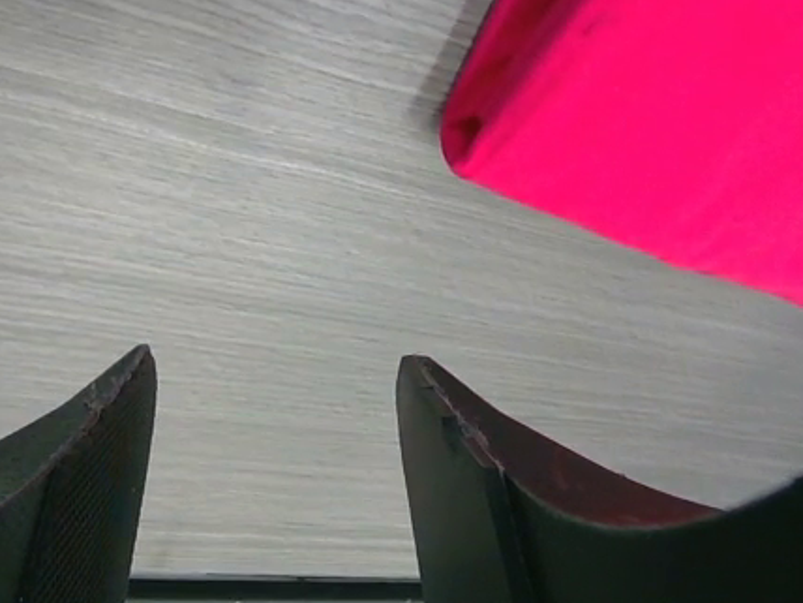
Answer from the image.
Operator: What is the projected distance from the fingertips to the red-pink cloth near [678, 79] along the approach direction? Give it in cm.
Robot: 13.1
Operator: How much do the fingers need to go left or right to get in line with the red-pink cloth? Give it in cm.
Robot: right 13.6
